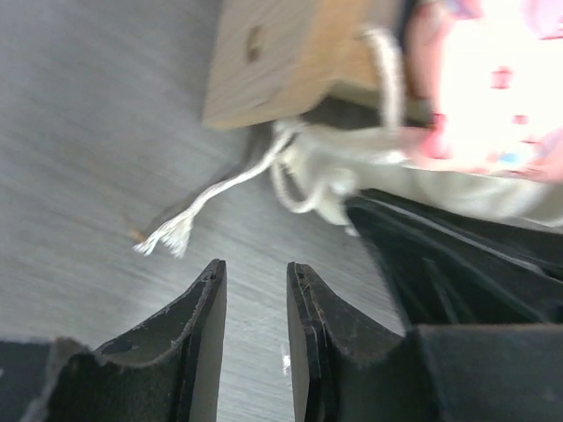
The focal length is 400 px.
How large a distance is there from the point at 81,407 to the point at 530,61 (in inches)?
5.18

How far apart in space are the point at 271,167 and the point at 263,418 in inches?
6.81

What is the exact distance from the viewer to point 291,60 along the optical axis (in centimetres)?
10.5

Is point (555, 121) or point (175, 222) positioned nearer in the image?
point (555, 121)

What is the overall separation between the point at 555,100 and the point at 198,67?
0.18 m

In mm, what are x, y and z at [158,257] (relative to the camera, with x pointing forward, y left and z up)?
(237, 73, -28)

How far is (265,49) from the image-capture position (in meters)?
0.13

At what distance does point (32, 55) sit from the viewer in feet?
0.66

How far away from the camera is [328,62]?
0.344 ft

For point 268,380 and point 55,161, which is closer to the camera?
point 55,161

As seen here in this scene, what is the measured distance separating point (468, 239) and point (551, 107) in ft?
0.16

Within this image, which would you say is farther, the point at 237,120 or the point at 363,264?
the point at 363,264

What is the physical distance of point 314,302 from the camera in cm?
9.7

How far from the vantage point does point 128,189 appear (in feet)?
0.74

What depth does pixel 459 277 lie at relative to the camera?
14.6cm

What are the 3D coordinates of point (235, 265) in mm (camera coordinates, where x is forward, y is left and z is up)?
(254, 29, -35)

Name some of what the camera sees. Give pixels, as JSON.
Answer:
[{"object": "frayed white cord", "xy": [192, 212]}]

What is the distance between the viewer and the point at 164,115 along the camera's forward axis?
228mm
